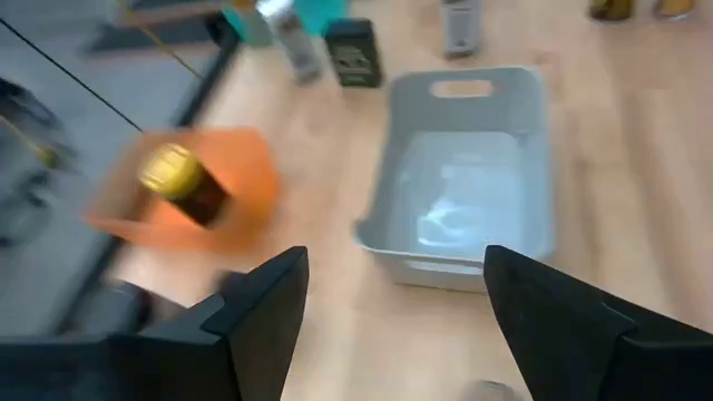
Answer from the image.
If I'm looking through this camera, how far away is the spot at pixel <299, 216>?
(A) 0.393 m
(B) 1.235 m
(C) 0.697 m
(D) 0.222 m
A
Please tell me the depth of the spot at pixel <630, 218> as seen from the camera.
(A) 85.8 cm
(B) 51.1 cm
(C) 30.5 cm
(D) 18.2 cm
C
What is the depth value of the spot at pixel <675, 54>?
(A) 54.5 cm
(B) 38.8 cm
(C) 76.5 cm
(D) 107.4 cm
B
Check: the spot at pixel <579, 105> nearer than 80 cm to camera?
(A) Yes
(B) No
A
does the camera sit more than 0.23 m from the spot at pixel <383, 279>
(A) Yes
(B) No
A
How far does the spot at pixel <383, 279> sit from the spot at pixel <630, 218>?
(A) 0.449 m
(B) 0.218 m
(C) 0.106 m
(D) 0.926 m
B
